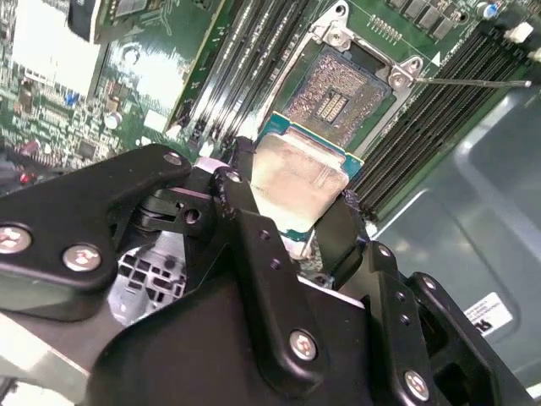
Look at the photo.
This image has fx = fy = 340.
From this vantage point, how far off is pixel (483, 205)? 19.4cm.
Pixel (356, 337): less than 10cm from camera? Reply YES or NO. YES
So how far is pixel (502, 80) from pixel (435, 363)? ~18.7cm
